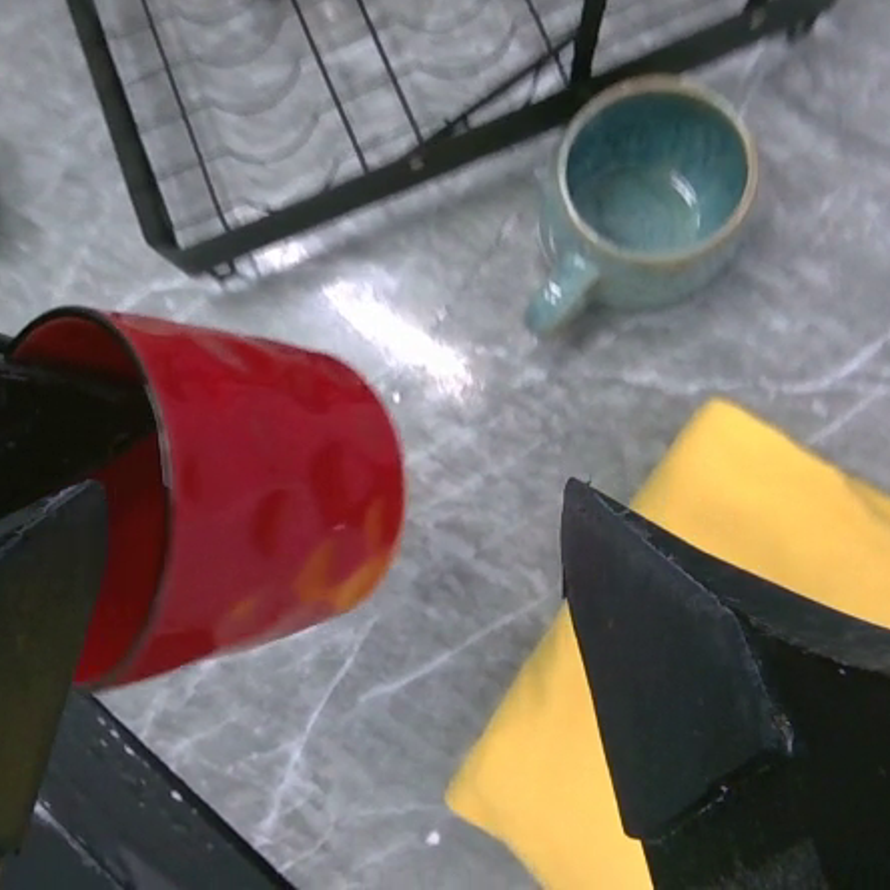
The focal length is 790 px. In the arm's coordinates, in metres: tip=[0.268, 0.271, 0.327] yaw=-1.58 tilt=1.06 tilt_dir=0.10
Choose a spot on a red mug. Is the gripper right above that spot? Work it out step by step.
Red mug: pixel (257, 510)
Spot straight below the gripper: (382, 514)
Gap right in the image ~ -0.020 m
Gap up in the image ~ 0.000 m
Image right, in the arm's axes = (cos(yaw), sin(yaw)) = (cos(-1.58), sin(-1.58)) = (-0.009, -1.000)
Image up, in the arm's axes = (-sin(yaw), cos(yaw)) = (1.000, -0.009)
Move = gap right * image right + gap up * image up = -0.020 * (-0.009, -1.000) + 0.000 * (1.000, -0.009) = (0.000, 0.020) m
New position = tip + move = (0.268, 0.271) + (0.000, 0.020) = (0.268, 0.291) m
Distance to move = sqrt(0.000**2 + 0.020**2) = 0.02000 m
Lined up (within 0.02 m)? 0.02000 >= 0.02, so no
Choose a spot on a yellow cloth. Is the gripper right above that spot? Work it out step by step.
Yellow cloth: pixel (734, 488)
Spot straight below the gripper: (382, 514)
Gap right in the image ~ 0.141 m
Gap up in the image ~ 0.019 m
Image right, in the arm's axes = (cos(yaw), sin(yaw)) = (cos(-1.58), sin(-1.58)) = (-0.009, -1.000)
Image up, in the arm's axes = (-sin(yaw), cos(yaw)) = (1.000, -0.009)
Move = gap right * image right + gap up * image up = 0.141 * (-0.009, -1.000) + 0.019 * (1.000, -0.009) = (0.018, -0.141) m
New position = tip + move = (0.268, 0.271) + (0.018, -0.141) = (0.286, 0.130) m
Distance to move = sqrt(0.018**2 + (-0.141)**2) = 0.142 m
Lined up (within 0.02 m)? 0.142 >= 0.02, so no
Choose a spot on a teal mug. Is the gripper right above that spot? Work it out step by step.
Teal mug: pixel (650, 187)
Spot straight below the gripper: (382, 514)
Gap right in the image ~ 0.115 m
Gap up in the image ~ 0.192 m
Image right, in the arm's axes = (cos(yaw), sin(yaw)) = (cos(-1.58), sin(-1.58)) = (-0.009, -1.000)
Image up, in the arm's axes = (-sin(yaw), cos(yaw)) = (1.000, -0.009)
Move = gap right * image right + gap up * image up = 0.115 * (-0.009, -1.000) + 0.192 * (1.000, -0.009) = (0.191, -0.117) m
New position = tip + move = (0.268, 0.271) + (0.191, -0.117) = (0.459, 0.154) m
Distance to move = sqrt(0.191**2 + (-0.117)**2) = 0.224 m
Lined up (within 0.02 m)? 0.224 >= 0.02, so no
